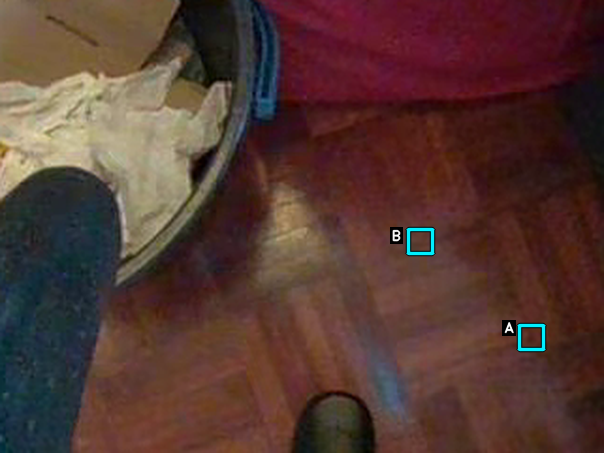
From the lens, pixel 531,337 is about 26 inches away.
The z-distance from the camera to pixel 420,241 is 26 inches.
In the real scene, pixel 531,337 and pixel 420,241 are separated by 5 inches, point to point.
